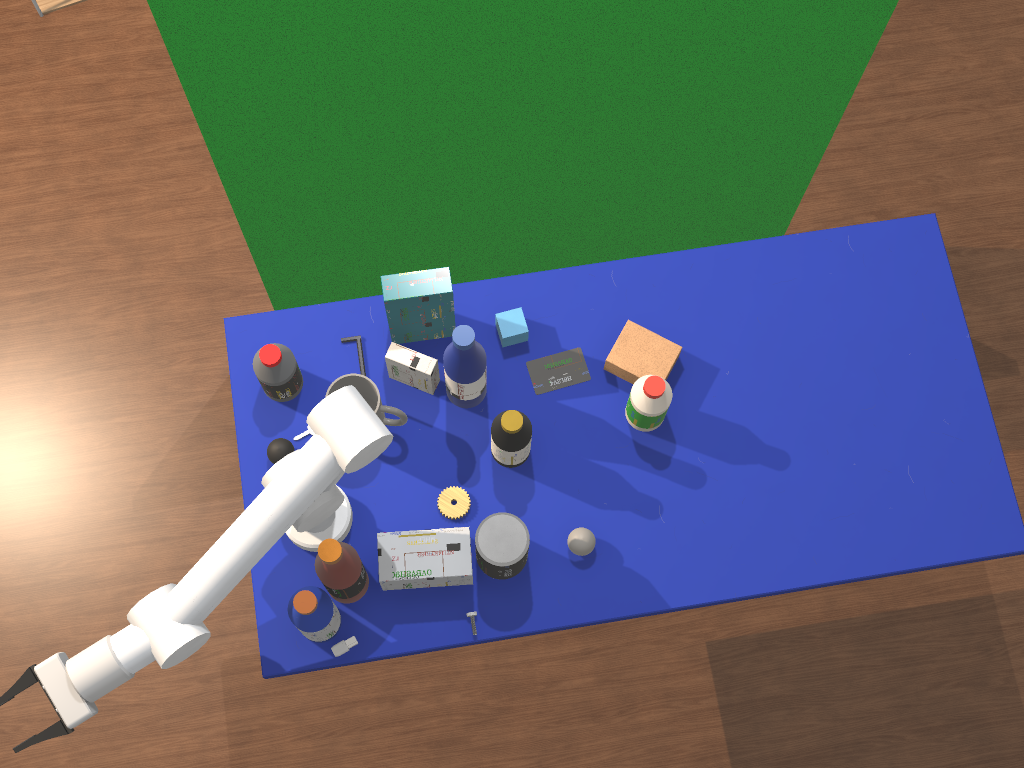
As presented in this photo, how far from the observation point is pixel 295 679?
2.81 meters

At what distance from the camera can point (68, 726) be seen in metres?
1.79

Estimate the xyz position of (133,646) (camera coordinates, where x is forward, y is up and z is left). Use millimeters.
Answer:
(1787, -338, 488)

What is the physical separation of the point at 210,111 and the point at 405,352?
53.9cm

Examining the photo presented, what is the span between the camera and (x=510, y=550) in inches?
73.47

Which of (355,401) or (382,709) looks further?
(382,709)

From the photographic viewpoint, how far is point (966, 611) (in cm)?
287.1

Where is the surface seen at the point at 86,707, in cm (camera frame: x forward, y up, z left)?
(178.9, -41.7, 54.9)

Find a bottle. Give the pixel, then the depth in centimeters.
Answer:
(341, 571), 179.3 centimeters

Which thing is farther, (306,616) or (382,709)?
(382,709)

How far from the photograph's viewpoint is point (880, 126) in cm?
321.8

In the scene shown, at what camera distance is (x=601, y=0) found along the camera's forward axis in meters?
2.06

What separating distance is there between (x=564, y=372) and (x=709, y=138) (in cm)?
71.0

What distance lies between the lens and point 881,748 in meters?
2.78

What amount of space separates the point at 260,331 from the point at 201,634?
1.612 feet

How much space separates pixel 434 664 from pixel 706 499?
3.318ft

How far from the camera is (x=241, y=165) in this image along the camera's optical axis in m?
2.35

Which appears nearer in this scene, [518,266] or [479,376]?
[479,376]
